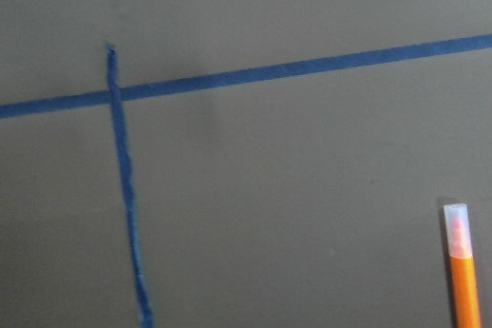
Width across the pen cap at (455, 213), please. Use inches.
0.6 inches

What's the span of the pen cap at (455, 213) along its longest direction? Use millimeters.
39 millimeters

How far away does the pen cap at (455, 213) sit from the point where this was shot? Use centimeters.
32.0 centimeters

